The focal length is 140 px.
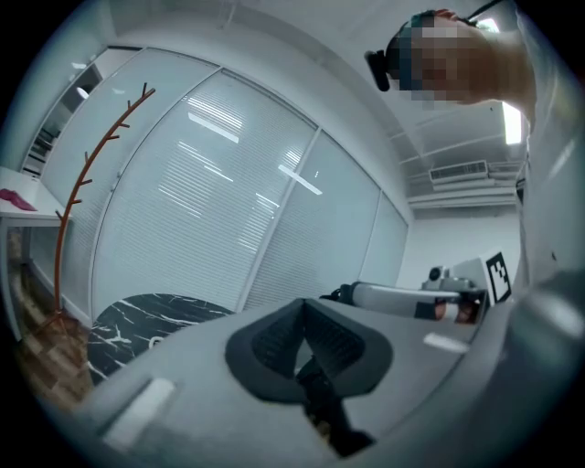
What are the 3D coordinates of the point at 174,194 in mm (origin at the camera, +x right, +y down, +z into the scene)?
(-787, -253, 706)

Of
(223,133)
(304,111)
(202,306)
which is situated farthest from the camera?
(304,111)

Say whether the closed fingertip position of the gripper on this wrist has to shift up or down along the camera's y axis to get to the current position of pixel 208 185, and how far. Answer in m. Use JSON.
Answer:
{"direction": "up", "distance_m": 0.379}

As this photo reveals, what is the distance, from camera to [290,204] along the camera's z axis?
3.620 ft

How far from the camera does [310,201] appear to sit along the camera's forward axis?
119.6cm

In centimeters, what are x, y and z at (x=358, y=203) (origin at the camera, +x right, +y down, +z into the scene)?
(74.4, -35.3, 152.3)

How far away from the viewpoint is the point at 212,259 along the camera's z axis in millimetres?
835

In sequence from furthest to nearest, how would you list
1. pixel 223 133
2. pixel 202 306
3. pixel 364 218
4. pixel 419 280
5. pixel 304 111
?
pixel 419 280 → pixel 364 218 → pixel 304 111 → pixel 223 133 → pixel 202 306

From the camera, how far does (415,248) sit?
2.184 m

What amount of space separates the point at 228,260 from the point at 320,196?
0.944 metres

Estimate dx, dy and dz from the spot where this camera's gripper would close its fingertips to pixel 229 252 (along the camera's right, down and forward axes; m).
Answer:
(-0.460, 0.081, 0.782)

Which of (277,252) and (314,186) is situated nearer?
(277,252)

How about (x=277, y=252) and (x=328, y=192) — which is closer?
(x=277, y=252)

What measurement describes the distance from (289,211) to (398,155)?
8.706 ft

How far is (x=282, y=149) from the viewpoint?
3.490ft

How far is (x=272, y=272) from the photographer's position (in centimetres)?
104.2

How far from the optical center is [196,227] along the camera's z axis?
78.3cm

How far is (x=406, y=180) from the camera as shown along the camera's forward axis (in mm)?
2280

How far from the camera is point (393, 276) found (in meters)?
2.055

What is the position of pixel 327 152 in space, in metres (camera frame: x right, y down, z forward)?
(0.333, -0.844, 1.294)

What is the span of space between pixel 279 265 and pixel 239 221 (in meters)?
0.449

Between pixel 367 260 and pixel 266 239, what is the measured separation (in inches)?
52.75

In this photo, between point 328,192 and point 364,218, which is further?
point 364,218

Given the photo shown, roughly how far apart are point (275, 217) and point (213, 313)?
79.3 cm

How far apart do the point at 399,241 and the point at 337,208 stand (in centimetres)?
167.7

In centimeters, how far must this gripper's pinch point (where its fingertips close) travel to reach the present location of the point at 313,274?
117.2

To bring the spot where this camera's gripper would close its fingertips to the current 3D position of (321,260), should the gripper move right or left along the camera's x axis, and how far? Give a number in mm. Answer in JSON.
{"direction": "right", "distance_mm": 233}
